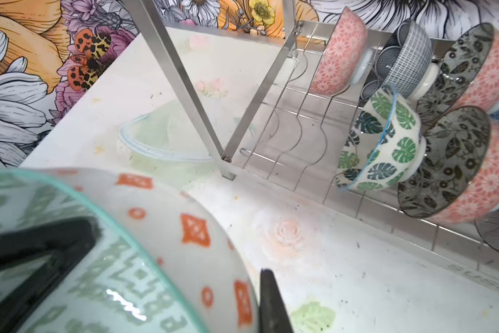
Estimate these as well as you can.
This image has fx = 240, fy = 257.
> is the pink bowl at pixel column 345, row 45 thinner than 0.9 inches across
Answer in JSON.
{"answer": false}
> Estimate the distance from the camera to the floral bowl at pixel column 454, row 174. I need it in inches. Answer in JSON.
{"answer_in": 10.9}
